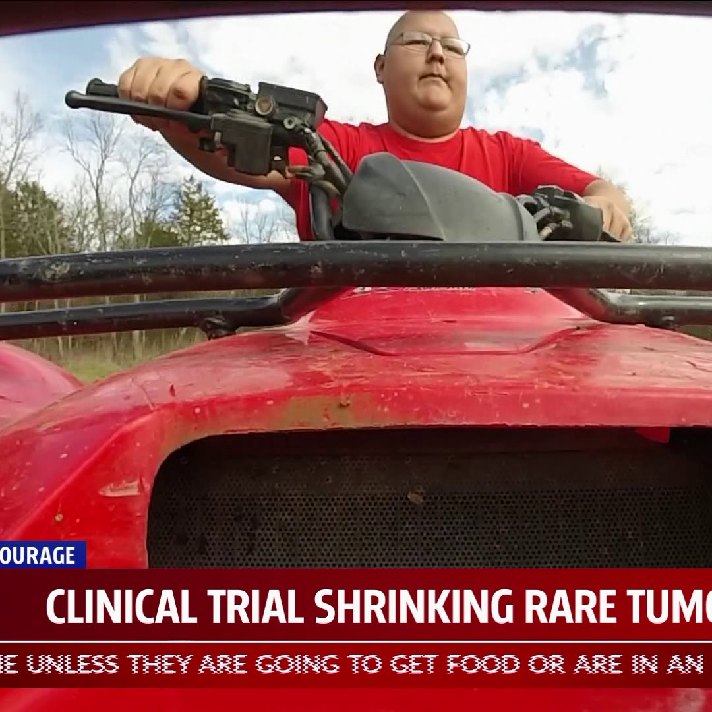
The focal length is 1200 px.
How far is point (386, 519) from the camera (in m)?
1.323
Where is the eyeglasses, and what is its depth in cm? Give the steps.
Location: (428, 43)
Edge pixels: (393, 39), (469, 48)
Size in the image = √((469 − 393)² + (48 − 39)²) = 77 px
Real size ≈ 14.8 cm
Depth = focal length × real size ÷ size in the image = 1200 × 14.8 ÷ 77 = 230.6 cm
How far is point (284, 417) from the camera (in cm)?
114.4
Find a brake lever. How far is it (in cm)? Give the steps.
Location: (130, 107)
Edge pixels: (66, 94), (210, 122)
Size in the image = √((210 − 66)² + (122 − 94)²) = 147 px
Real size ≈ 14.6 cm
Depth = focal length × real size ÷ size in the image = 1200 × 14.6 ÷ 147 = 119.2 cm
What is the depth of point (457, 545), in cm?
132.4
